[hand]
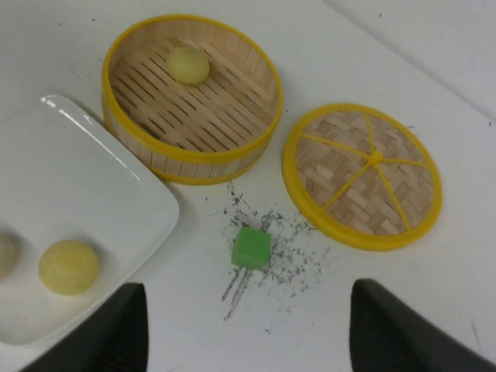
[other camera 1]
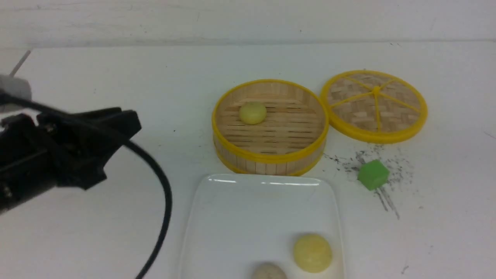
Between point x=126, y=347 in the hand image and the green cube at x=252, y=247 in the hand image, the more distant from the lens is the green cube at x=252, y=247 in the hand image.
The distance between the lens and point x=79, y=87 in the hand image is 56.2 centimeters.
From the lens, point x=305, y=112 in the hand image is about 62.7 centimeters away.
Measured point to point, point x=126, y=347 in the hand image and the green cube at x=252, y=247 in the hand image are 38.4 centimeters apart.
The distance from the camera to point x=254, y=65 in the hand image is 57.3 centimeters.
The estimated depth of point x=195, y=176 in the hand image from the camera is 51.2 centimeters.
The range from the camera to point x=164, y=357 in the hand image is 44.0 centimeters.
